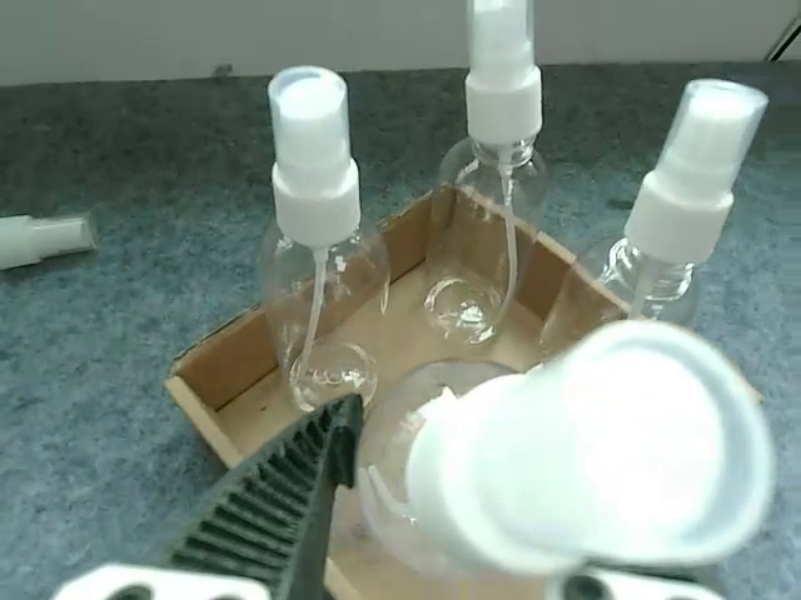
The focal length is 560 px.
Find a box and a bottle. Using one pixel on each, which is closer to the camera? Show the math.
Box: pixel (227, 384), depth ≈ 22.2 cm
Bottle: pixel (323, 256), depth ≈ 15.7 cm
Depths: 15.7 < 22.2
Answer: bottle
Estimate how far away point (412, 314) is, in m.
0.262
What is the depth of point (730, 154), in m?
0.133
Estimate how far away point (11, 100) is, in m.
0.328
